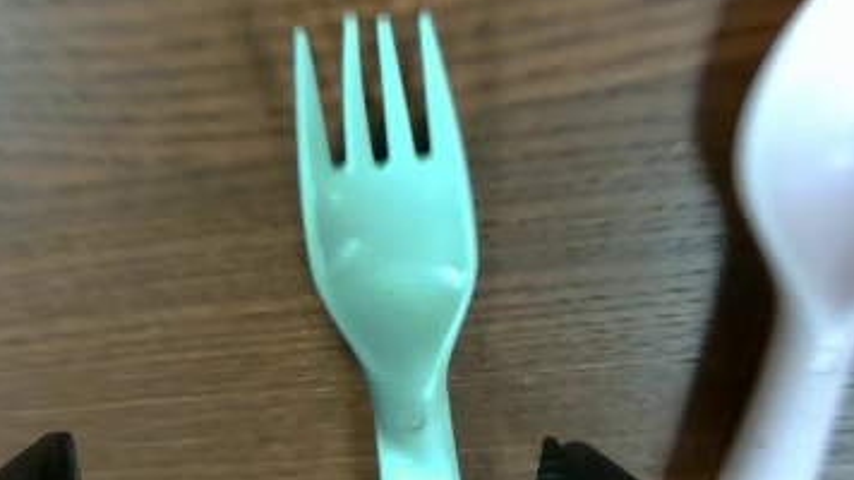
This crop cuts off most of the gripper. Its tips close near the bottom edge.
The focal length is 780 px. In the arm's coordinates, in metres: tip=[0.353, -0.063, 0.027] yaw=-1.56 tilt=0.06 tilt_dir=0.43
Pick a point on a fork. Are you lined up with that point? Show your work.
Fork: pixel (387, 210)
Spot straight below the gripper: (333, 331)
Gap right in the image ≈ 0.008 m
Gap up in the image ≈ 0.021 m
Image right, in the arm's axes = (cos(yaw), sin(yaw)) = (cos(-1.56), sin(-1.56)) = (0.011, -1.000)
Image up, in the arm's axes = (-sin(yaw), cos(yaw)) = (1.000, 0.011)
Move = gap right × image right + gap up × image up = 0.008 × (0.011, -1.000) + 0.021 × (1.000, 0.011) = (0.021, -0.008) m
New position = tip + move = (0.353, -0.063) + (0.021, -0.008) = (0.374, -0.071) m
Distance to move = √(0.021² + (-0.008)²) = 0.022 m
Lined up (within 0.02 m)? 0.022 ≥ 0.02, so no
